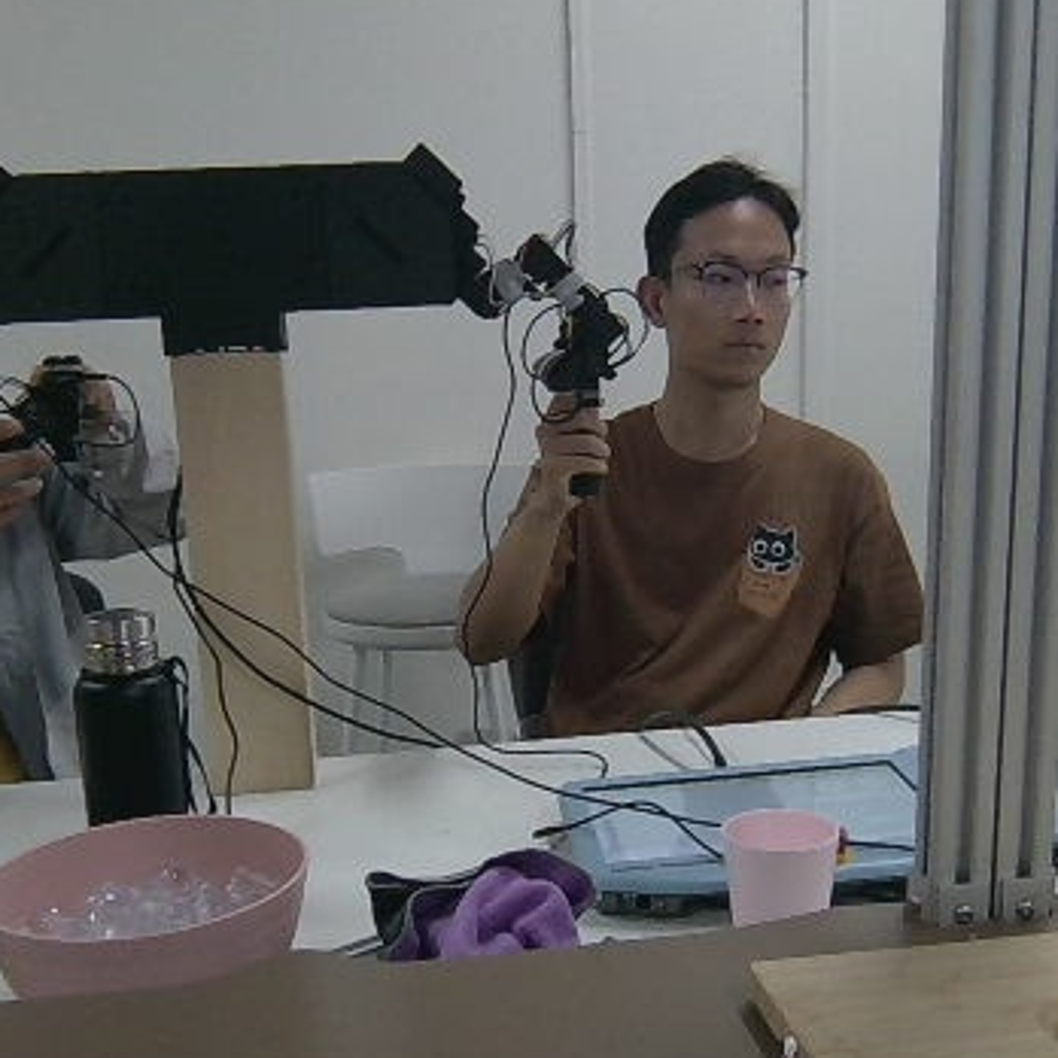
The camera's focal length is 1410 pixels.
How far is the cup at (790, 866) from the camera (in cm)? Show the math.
Physical size ≈ 6.9 cm
Opposite edges: (728, 866), (837, 866)
Size in the image = 837 - 728 = 109 px
Depth = focal length · physical size / size in the image = 1410 · 6.9 / 109 = 89.3 cm
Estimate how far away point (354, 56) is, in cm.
238.7
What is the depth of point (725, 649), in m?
1.69
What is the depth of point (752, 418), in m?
1.62
